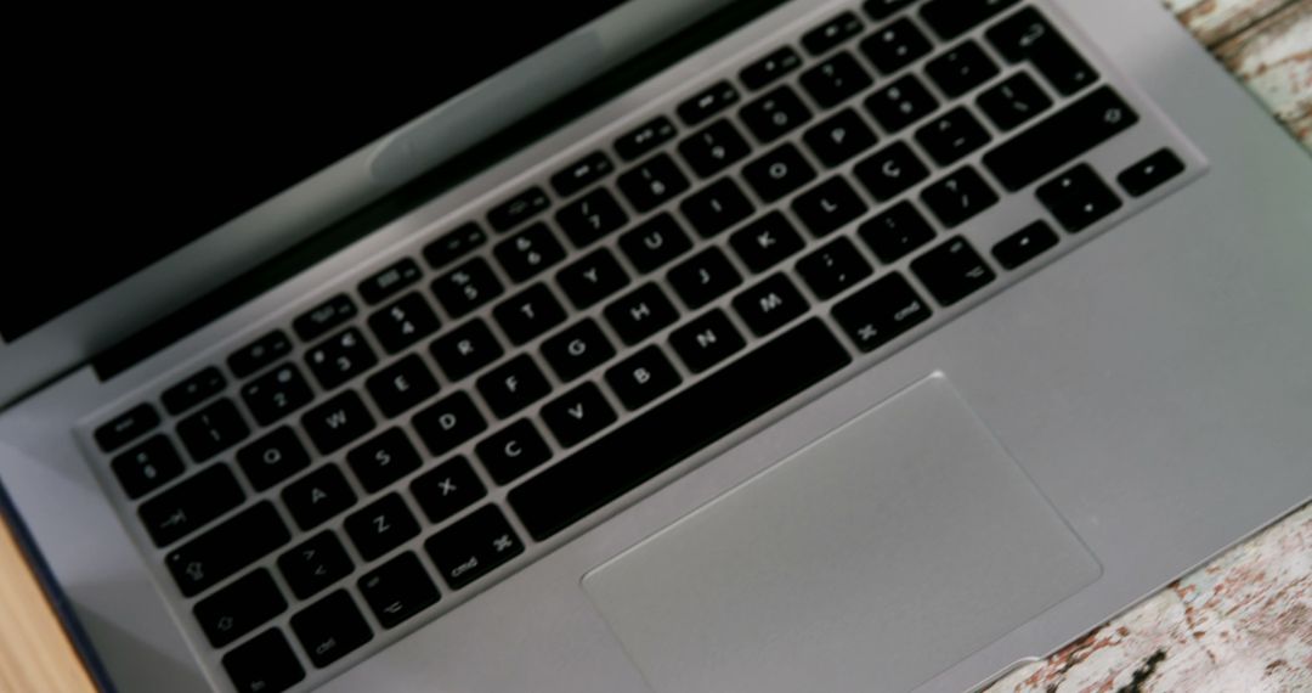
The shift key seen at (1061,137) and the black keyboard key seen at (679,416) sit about 12.3 cm from each other.
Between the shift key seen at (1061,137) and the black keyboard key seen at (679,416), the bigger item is the black keyboard key.
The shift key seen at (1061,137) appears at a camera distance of 54.6 cm.
